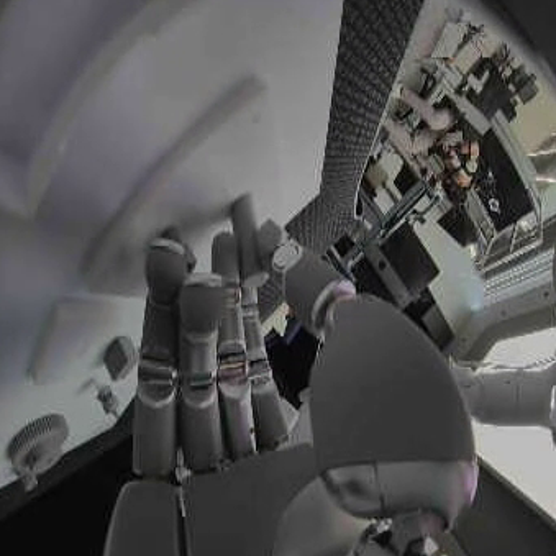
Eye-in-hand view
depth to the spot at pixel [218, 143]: 9.4 cm
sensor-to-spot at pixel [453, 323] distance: 288.4 cm
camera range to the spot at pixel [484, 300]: 260.1 cm
